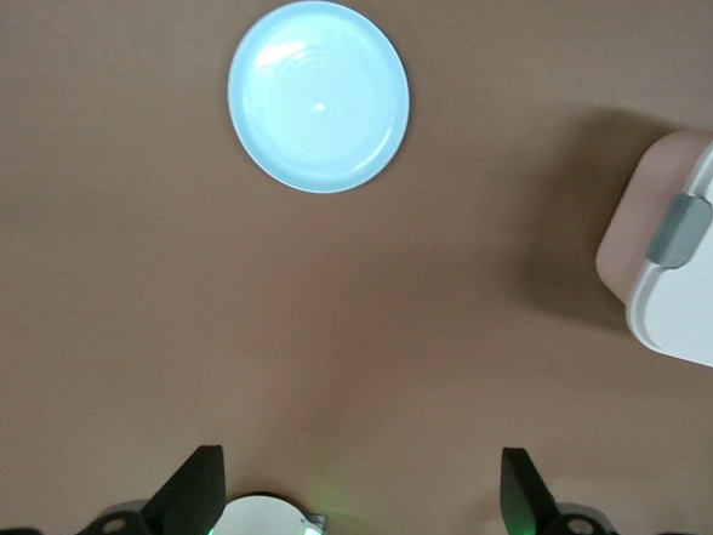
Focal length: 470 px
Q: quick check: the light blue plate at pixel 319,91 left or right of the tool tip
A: left
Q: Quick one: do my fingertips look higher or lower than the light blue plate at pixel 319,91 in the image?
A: lower
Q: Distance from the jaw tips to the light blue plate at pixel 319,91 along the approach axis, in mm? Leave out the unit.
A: 352
